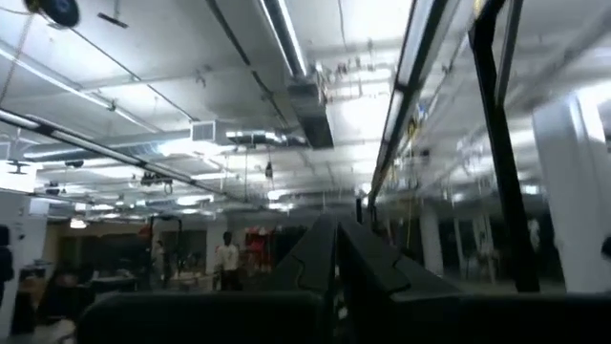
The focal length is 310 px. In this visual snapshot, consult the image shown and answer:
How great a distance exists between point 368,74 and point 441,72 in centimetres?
58.5

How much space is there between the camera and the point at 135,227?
13.176ft

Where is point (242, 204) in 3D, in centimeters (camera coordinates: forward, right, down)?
(439.3, -92.2, 41.7)

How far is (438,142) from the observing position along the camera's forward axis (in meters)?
3.459

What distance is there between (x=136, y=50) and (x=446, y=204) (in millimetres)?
3635

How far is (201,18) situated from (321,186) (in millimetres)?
2883

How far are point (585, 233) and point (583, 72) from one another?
120.4cm

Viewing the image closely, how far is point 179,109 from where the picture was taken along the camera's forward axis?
3.052 metres

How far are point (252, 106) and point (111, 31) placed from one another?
1.276 m

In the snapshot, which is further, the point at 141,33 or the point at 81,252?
the point at 81,252

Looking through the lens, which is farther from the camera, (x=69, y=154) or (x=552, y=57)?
(x=69, y=154)

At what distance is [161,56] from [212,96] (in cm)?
57.7

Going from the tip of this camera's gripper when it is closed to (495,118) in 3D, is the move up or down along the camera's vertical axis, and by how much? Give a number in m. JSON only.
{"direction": "up", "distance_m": 0.137}

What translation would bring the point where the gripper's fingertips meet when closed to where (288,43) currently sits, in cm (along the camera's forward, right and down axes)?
(186.0, -13.2, -85.6)

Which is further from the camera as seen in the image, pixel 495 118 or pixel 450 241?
pixel 450 241

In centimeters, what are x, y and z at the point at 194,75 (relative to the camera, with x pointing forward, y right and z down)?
(260.1, -96.0, -83.2)

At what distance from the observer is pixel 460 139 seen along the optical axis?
339.2 centimetres

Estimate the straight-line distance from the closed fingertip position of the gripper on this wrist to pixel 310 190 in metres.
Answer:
4.394

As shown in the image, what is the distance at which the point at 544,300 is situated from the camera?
0.035 meters

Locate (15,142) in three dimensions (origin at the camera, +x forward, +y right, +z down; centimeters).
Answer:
(318.4, -304.1, -33.0)

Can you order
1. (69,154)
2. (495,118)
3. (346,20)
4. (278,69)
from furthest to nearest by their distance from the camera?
(69,154) > (278,69) > (346,20) > (495,118)

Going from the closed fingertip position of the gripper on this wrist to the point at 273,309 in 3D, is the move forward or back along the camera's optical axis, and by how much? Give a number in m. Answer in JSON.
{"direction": "back", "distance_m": 0.074}

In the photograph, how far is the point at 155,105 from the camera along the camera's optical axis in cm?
295.7

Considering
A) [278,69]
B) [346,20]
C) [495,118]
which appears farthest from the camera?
[278,69]

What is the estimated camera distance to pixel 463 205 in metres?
3.777

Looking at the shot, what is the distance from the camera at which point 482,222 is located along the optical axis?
3649 millimetres

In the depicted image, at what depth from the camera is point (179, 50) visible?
2.337 meters
